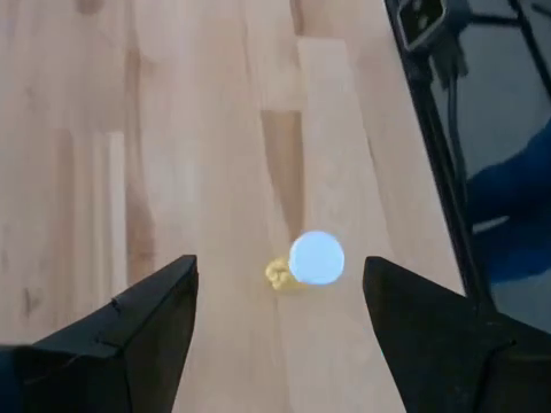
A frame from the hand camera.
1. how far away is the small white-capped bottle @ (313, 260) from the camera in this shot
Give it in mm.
178 millimeters.
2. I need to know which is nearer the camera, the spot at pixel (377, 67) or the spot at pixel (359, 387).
The spot at pixel (359, 387).
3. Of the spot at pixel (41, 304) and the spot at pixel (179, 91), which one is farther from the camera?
The spot at pixel (179, 91).
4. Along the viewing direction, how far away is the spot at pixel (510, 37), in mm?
1744 millimeters.
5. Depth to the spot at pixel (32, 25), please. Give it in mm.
242 millimeters.
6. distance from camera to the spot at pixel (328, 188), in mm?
268 millimeters.
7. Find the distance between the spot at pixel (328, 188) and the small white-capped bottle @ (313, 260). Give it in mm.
100 millimeters.
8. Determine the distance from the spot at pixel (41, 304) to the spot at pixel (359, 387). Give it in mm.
192 millimeters.
